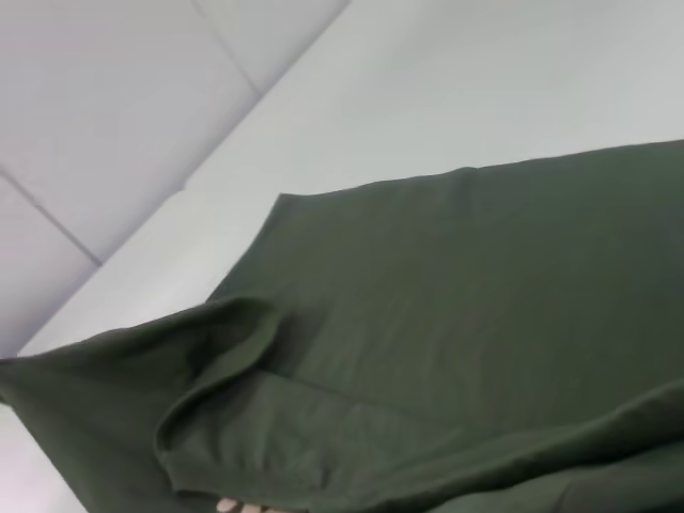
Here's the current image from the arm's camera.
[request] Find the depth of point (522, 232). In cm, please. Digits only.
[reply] 48.2
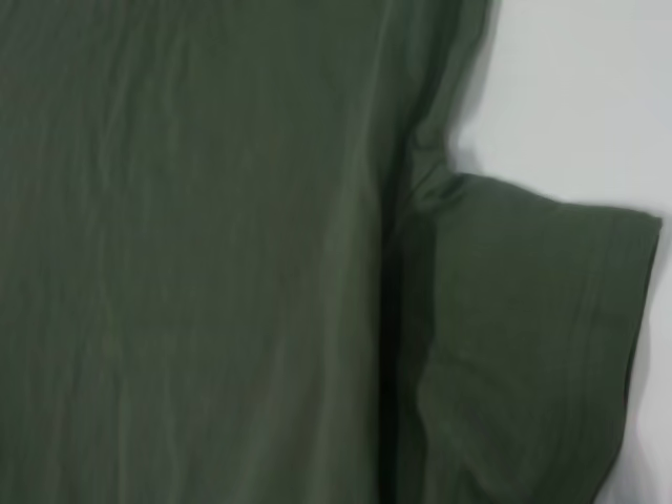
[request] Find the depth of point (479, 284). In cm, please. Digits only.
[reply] 25.1
